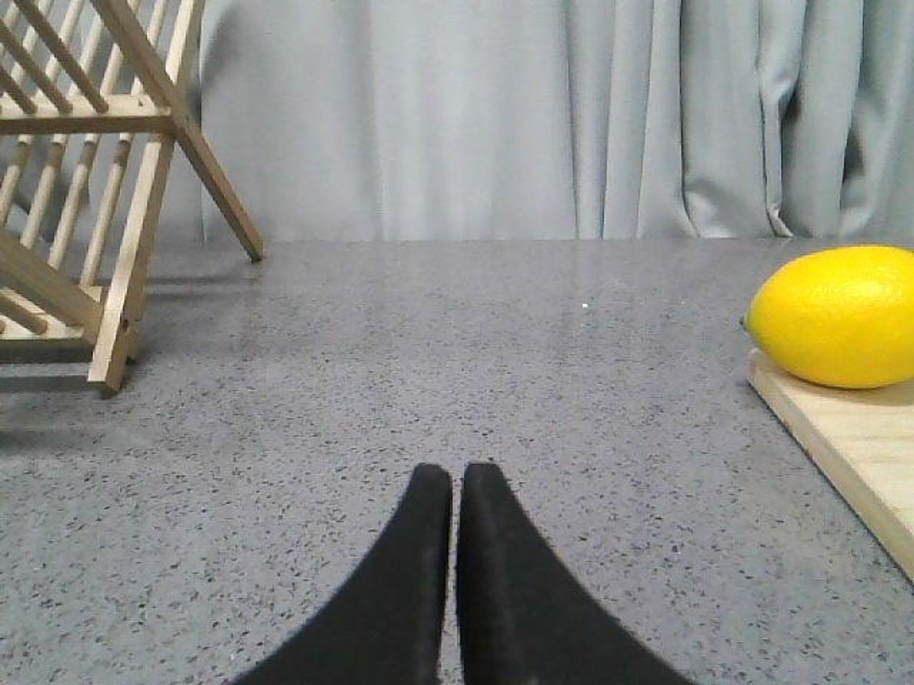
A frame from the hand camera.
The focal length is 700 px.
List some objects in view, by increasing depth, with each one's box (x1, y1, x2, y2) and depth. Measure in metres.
1. wooden cutting board: [750, 350, 914, 581], 0.290 m
2. gray curtain: [201, 0, 914, 240], 0.654 m

